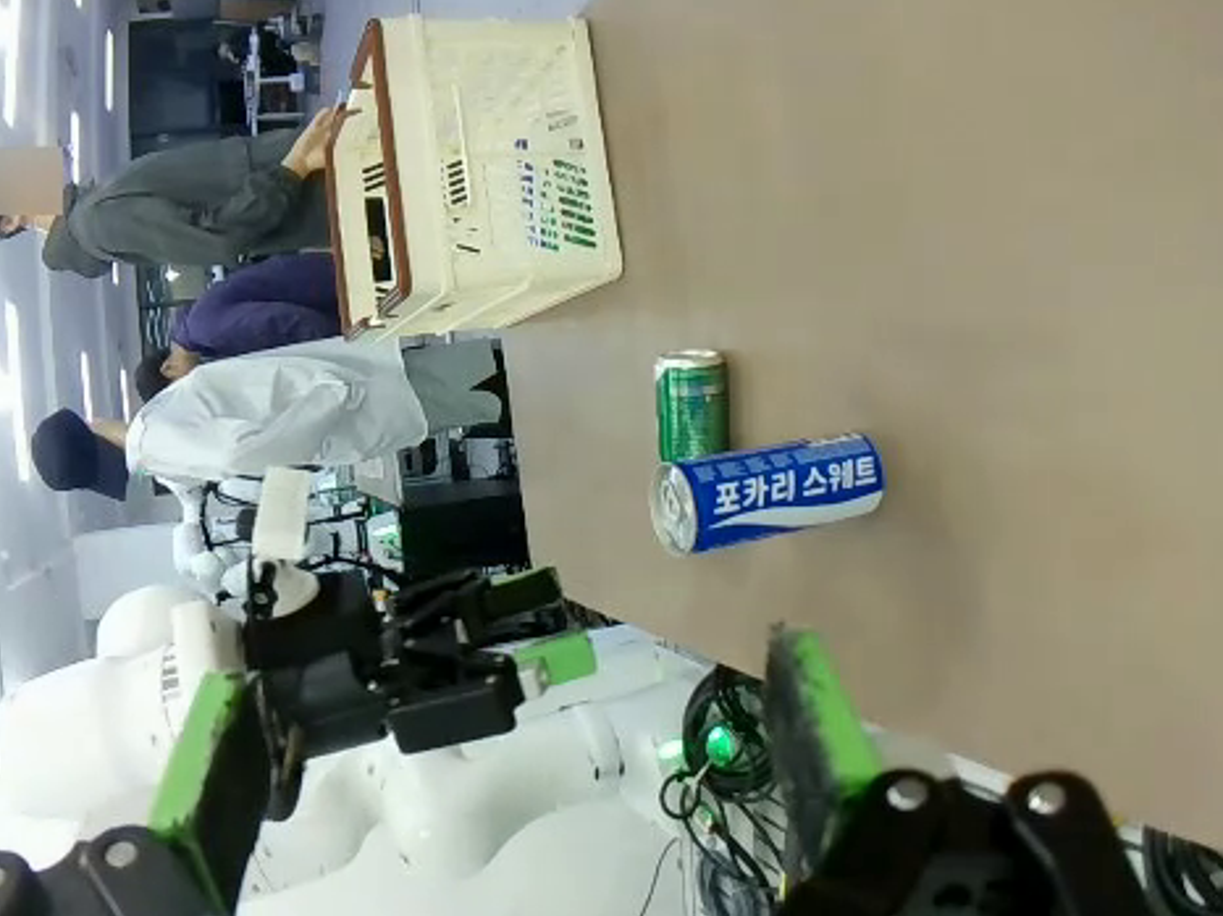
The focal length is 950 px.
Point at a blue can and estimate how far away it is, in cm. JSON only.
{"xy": [770, 489], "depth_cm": 50.4}
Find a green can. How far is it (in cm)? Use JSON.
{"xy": [694, 405], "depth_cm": 66.9}
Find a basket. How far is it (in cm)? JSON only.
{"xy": [473, 166], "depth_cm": 79.2}
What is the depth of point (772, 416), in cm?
63.3
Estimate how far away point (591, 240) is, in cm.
82.6
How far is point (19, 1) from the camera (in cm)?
441.1
